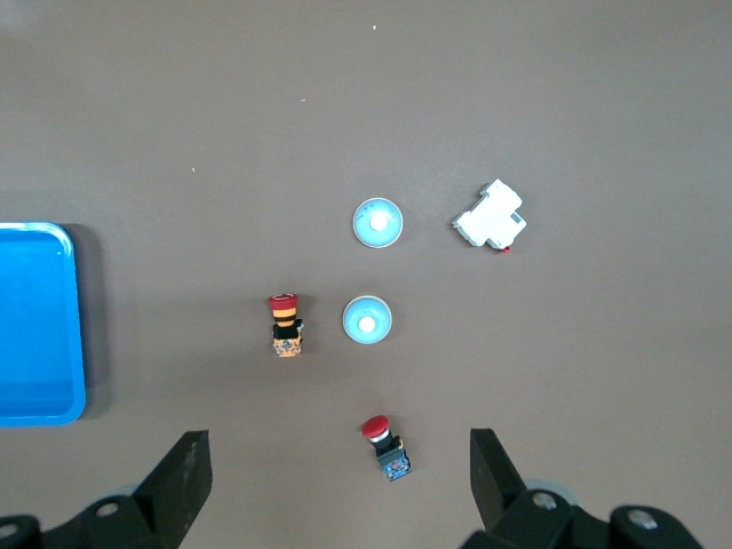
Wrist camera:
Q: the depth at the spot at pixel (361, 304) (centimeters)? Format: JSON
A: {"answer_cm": 55.9}
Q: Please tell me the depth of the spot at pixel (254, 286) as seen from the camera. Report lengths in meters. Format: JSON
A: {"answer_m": 0.584}
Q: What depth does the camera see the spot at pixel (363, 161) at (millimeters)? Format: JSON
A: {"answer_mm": 570}
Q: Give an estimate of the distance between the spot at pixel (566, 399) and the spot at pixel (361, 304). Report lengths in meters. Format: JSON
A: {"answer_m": 0.309}
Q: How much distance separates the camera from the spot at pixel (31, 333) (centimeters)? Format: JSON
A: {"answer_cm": 58.7}
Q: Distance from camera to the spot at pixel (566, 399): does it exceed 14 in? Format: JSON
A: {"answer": true}
